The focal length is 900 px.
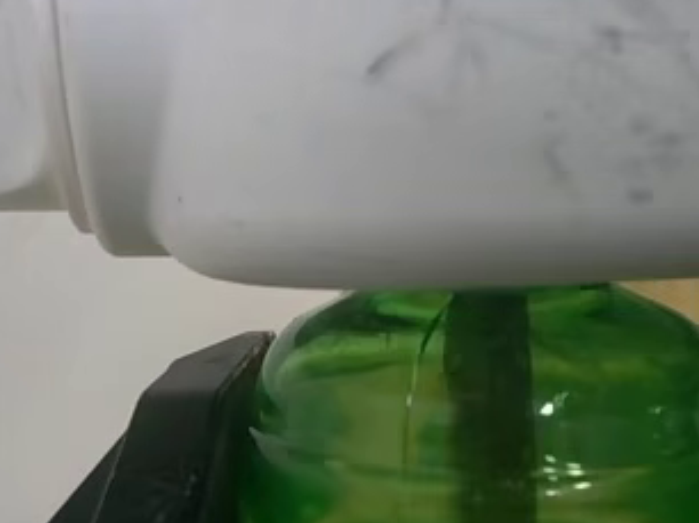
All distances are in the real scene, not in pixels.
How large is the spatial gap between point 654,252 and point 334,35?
2.4 centimetres

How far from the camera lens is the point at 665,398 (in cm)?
6.7

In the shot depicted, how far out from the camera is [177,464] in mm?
69

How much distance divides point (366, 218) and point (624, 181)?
16 mm

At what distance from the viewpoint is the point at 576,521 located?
0.063 metres

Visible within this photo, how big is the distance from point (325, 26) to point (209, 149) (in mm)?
11

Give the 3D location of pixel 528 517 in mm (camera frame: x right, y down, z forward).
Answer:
(13, 18, 63)

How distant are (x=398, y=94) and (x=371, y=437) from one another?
1.02 inches

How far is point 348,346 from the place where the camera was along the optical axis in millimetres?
72

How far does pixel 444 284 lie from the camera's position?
0.058m

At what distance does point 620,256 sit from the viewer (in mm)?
56

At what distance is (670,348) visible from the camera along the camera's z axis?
0.071m

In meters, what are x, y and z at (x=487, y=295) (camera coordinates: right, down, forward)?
(0.011, 0.003, 0.069)

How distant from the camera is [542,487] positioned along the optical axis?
63 millimetres

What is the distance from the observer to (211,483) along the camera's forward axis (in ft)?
0.223

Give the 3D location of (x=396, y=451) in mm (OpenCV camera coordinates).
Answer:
(3, 14, 65)
